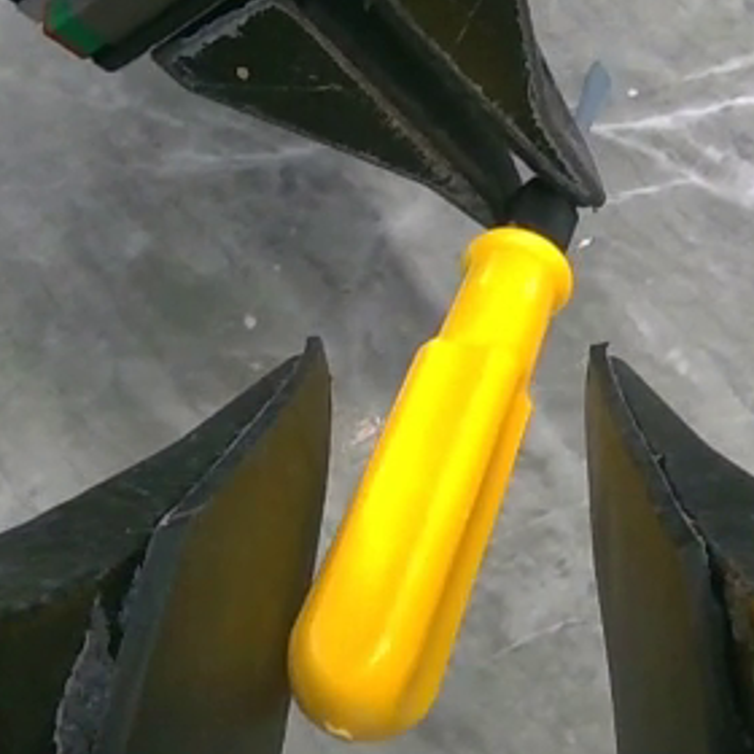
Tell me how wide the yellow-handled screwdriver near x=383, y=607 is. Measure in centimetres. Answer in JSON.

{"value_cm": 1.9}

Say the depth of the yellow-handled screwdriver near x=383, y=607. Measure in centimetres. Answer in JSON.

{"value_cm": 12.5}

